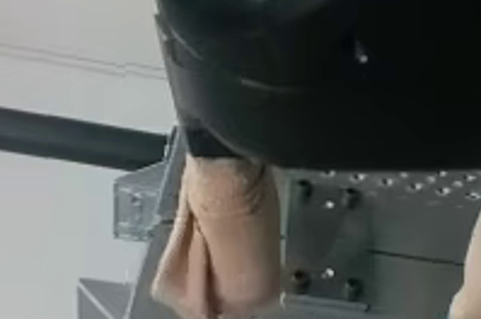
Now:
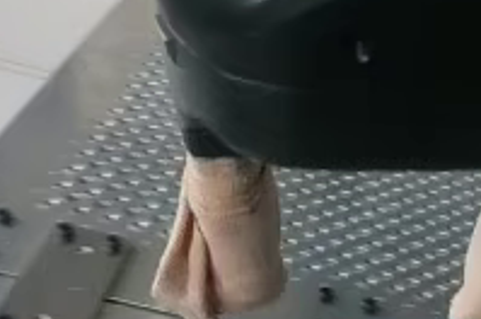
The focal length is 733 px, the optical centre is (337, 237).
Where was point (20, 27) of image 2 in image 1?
[10, 8]
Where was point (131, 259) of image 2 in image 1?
[371, 211]
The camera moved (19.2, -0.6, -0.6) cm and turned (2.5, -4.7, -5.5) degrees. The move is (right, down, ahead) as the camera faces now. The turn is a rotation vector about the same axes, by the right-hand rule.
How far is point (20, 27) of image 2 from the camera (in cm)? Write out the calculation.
Same point in image 1: (10, 8)
Lens distortion: small
Without the rotation = (10, 8) rotated by (-2.5, 4.7, 5.5) degrees = (104, 23)
Disparity in x = 104 − 20 = 84 px
Pixels from centre = 104 − 337 = -233 px
Depth = (focal length × move right − pixels from centre × move ahead) ÷ disparity = (733 × 19.2 − (-233) × (-0.6)) ÷ 84 = (14073.6 − 139.8) ÷ 84 = 13933.8 ÷ 84 = 165.9 cm
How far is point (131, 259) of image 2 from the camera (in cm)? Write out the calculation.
Same point in image 1: (371, 211)
Lens distortion: small
Without the rotation = (371, 211) rotated by (-2.5, 4.7, 5.5) degrees = (432, 249)
Disparity in x = 432 − 131 = 301 px
Pixels from centre = 432 − 337 = 95 px
Depth = (focal length × move right − pixels from centre × move ahead) ÷ disparity = (733 × 19.2 − 95 × (-0.6)) ÷ 301 = (14073.6 − (-57)) ÷ 301 = 14130.6 ÷ 301 = 46.9 cm
